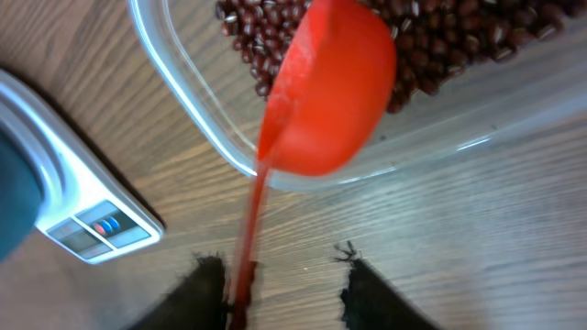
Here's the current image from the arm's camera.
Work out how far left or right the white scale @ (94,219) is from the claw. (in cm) Roughly 19.3 centimetres left for the white scale @ (94,219).
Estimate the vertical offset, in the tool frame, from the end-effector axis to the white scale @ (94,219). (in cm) The up/down offset of the white scale @ (94,219) from the tool axis, in the gripper's own frame, is 9.9 centimetres down.
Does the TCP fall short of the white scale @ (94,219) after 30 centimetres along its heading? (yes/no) No.
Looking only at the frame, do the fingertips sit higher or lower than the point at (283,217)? The fingertips are lower in the frame.
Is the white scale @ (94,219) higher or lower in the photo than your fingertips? The white scale @ (94,219) is higher in the photo.
